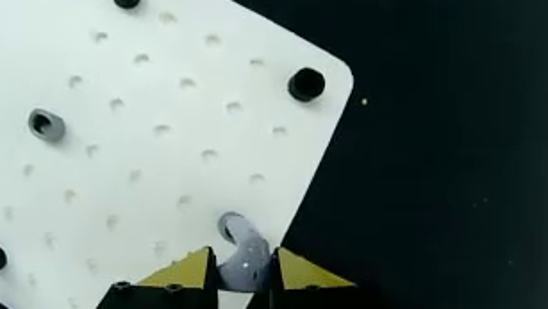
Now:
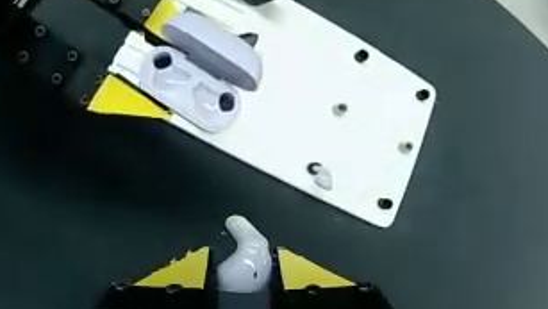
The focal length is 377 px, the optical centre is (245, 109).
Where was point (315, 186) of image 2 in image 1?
[5, 291]
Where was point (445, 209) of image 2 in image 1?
out of view
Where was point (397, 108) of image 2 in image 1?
[225, 119]
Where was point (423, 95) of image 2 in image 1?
[315, 85]
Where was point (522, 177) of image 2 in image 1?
out of view
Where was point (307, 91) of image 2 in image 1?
out of view
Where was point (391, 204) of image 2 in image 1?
out of view
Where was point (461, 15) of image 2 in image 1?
out of view
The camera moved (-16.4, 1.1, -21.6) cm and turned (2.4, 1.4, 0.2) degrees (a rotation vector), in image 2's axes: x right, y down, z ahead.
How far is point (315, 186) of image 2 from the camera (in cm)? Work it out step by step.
Match in image 1: (5, 291)
Lens distortion: too large to triangulate
Depth by eye ≈ 32.9 cm
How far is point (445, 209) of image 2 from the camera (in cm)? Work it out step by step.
Match in image 1: out of view, so can't triangulate
Depth by eye ≈ 35.8 cm
